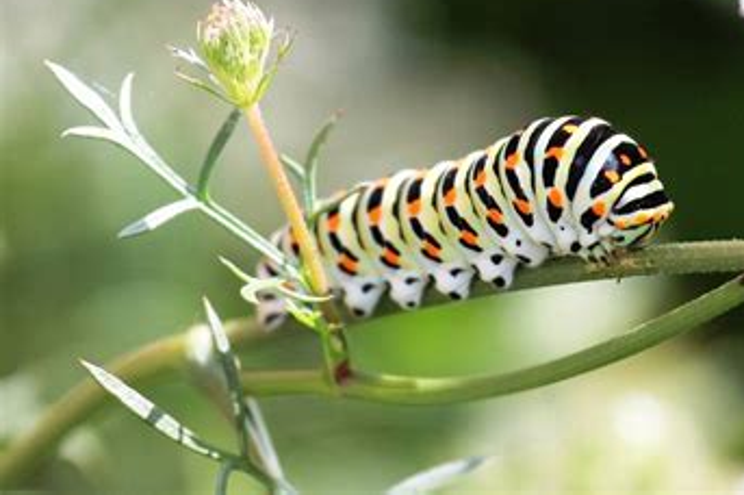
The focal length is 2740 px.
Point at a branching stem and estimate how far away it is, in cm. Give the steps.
Position in the image: (291, 209)
Edge pixels: (250, 107), (335, 322)
Span in pixels = √((335 − 250)² + (322 − 107)²) = 231 px
Actual span ≈ 2.2 cm
Distance from the camera = focal length × actual span ÷ span in pixels = 2740 × 2.2 ÷ 231 = 26.1 cm
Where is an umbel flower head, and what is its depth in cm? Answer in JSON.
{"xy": [235, 51], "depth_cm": 25.3}
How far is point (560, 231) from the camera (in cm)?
27.5
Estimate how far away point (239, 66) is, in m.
0.25
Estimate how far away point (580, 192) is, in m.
0.28
